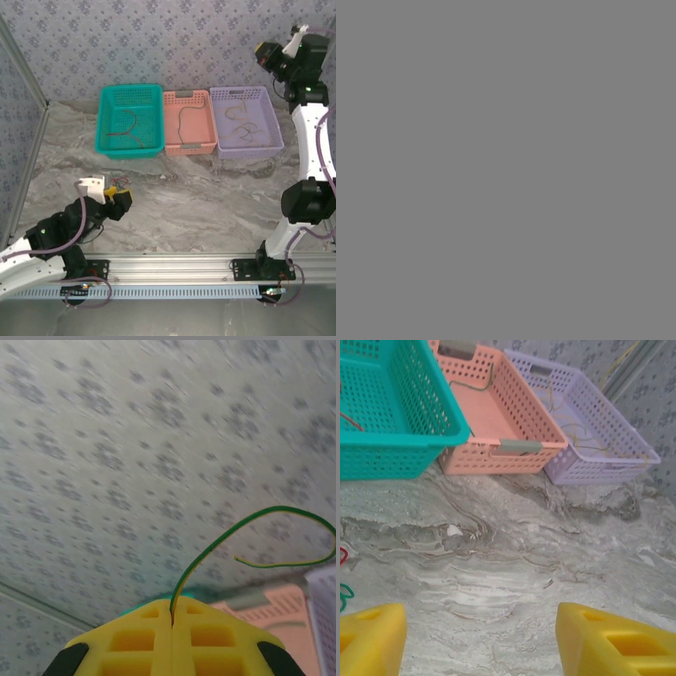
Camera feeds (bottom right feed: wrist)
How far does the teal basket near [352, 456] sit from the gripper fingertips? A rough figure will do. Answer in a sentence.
From the end effector fingertips to the teal basket near [352, 456] it is 27 cm.
